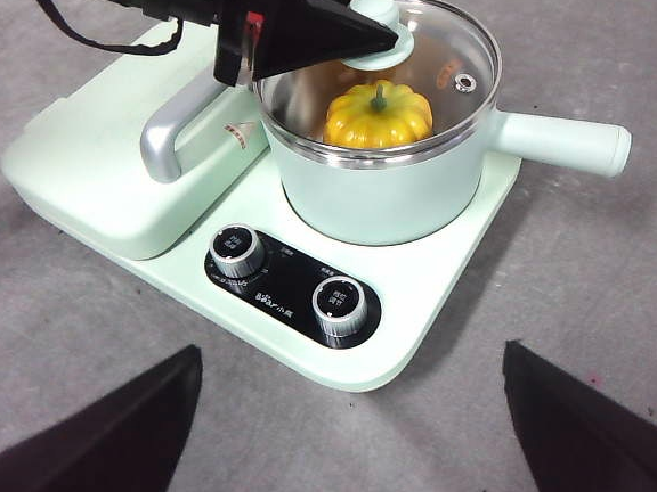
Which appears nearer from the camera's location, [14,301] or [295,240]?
[295,240]

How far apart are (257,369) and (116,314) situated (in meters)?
0.128

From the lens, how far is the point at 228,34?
29.4 cm

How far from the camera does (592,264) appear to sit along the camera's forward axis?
38.9 cm

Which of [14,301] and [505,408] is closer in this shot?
[505,408]

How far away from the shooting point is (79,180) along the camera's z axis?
15.06 inches

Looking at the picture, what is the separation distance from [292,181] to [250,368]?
14.0cm

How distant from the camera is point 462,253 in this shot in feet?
1.135

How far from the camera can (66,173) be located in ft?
1.274

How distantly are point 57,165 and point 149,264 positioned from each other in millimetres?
108

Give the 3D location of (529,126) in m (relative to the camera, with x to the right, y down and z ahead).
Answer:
(0.126, -0.075, 0.317)

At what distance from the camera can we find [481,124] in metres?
0.304

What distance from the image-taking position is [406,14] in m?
0.346

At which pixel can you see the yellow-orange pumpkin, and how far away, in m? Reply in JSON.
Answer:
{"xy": [378, 117], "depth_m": 0.355}

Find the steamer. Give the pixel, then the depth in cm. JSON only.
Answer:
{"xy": [387, 199], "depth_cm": 31.6}

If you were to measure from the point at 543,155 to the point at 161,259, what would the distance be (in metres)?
0.268

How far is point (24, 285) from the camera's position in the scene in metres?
0.446

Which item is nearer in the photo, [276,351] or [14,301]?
[276,351]

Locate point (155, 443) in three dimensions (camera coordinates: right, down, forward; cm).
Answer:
(-3.3, 3.8, 10.1)

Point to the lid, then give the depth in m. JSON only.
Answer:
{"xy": [444, 51], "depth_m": 0.340}
